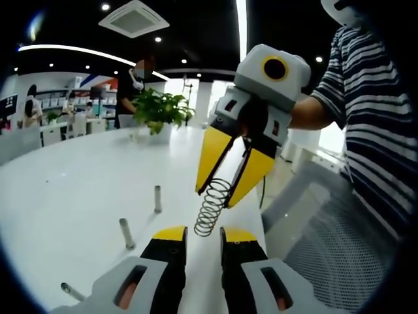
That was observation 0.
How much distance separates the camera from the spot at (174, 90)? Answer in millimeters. 4772 mm
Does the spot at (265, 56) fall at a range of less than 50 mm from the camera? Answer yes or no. no
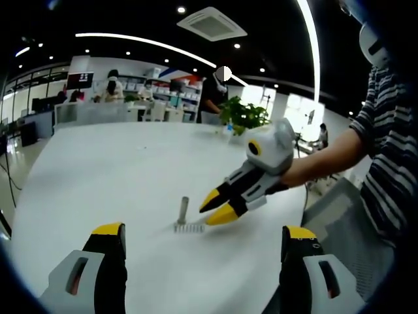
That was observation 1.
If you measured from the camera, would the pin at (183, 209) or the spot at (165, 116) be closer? the pin at (183, 209)
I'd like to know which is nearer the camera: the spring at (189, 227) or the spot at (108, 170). the spring at (189, 227)
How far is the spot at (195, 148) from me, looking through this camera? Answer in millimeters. 658 mm
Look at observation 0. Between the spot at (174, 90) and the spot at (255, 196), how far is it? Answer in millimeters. 5447 mm
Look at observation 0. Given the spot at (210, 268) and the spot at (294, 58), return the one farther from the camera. the spot at (210, 268)
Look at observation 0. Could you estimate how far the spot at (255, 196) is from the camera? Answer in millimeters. 366 mm
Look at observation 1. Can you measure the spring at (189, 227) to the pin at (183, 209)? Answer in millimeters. 41 mm
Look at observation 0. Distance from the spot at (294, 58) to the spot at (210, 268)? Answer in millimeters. 281 mm
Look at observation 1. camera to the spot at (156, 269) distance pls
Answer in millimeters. 138 mm
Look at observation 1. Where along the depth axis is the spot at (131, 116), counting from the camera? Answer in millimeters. 2376 mm
